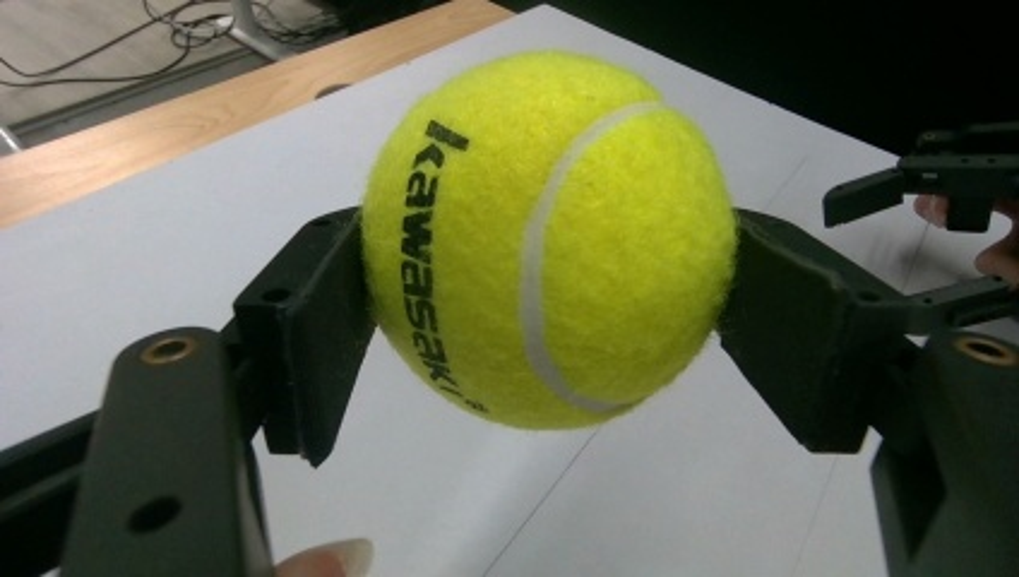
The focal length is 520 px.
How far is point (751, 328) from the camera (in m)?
0.090
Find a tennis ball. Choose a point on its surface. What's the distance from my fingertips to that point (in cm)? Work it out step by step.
Where the fingertips would meet: at (532, 266), depth ≈ 10.8 cm
Tennis ball: at (549, 219), depth ≈ 6.4 cm
Ahead = object depth - fingertip depth = 6.4 - 10.8 = -4.4 cm
Right of the fingertips ≈ 0.0 cm
Down from the fingertips ≈ -0.4 cm
Distance = sqrt(ahead^2 + right^2 + down^2) = sqrt((-4.4)^2 + 0.0^2 + (-0.4)^2) = 4.4 cm
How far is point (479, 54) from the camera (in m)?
0.460
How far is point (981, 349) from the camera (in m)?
0.069
